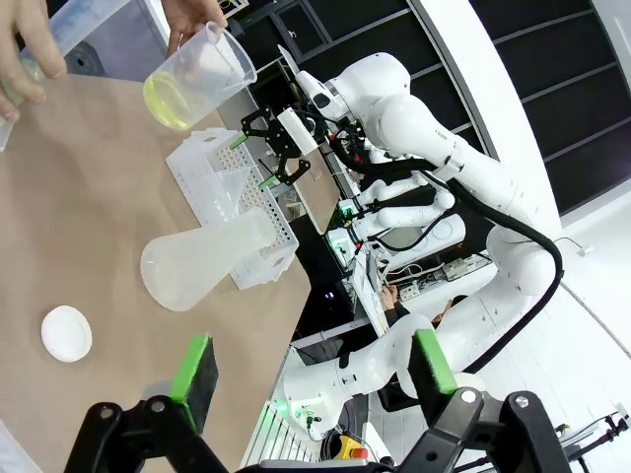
<question>Answer this for the image: point 13,209 closer to the camera than point 566,208?</question>
<answer>yes</answer>
<question>the camera and point 223,311 more than 0.3 meters apart?</question>
<answer>yes</answer>
<question>Point 396,24 — depth? Round it.</question>
<answer>3.8 meters</answer>
<question>Tell me the distance from the viewpoint to point 468,243. Round it.</question>
<answer>4.6 meters</answer>
